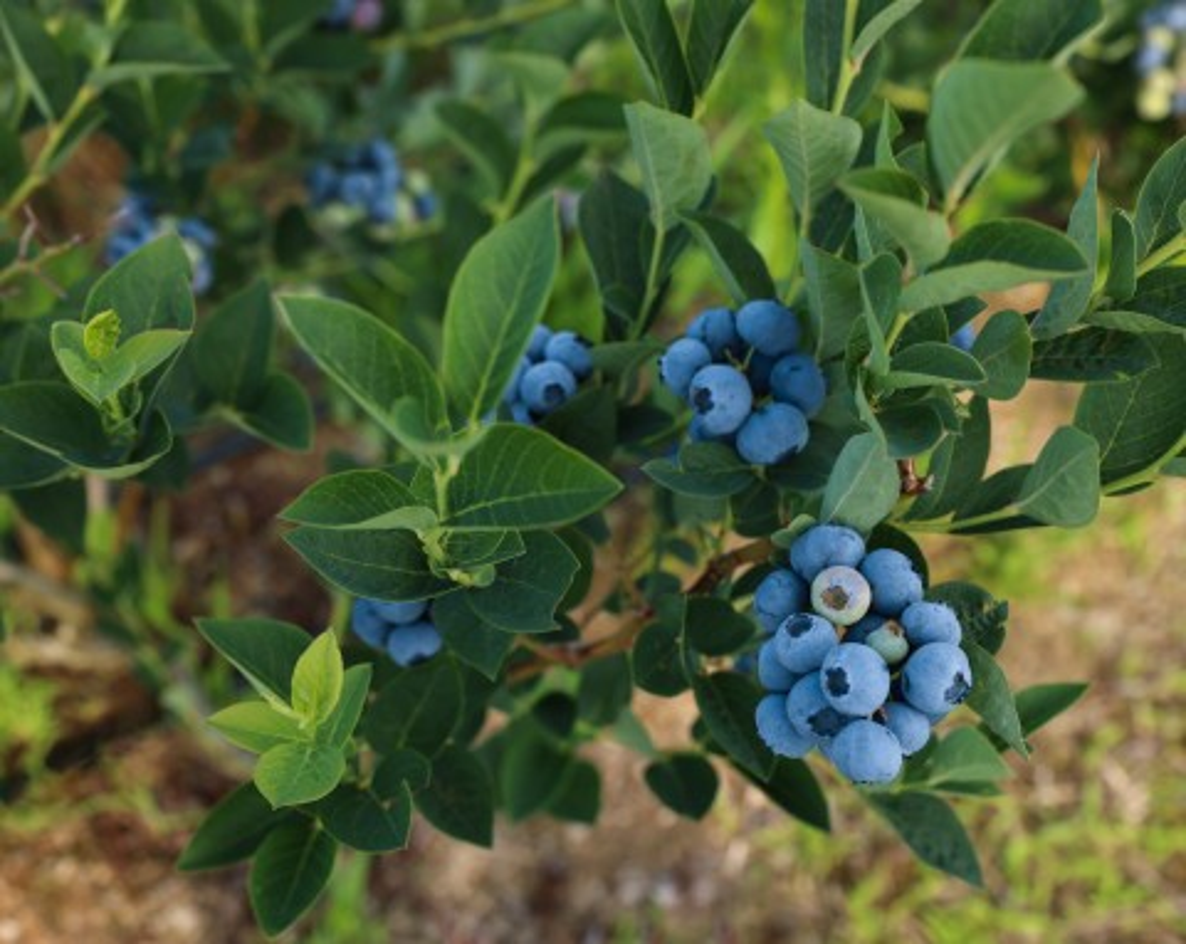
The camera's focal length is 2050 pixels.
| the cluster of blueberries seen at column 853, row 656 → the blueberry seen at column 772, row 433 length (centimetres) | 7 |
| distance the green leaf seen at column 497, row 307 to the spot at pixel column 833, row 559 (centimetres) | 9 |
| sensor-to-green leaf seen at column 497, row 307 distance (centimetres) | 43 |
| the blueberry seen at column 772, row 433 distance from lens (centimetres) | 46 |
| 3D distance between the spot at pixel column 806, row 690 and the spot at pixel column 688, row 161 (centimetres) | 13 |
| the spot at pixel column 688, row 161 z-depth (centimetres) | 46 |
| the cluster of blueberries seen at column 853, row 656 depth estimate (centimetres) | 41 |
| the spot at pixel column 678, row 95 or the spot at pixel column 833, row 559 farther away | spot at pixel column 678, row 95 |
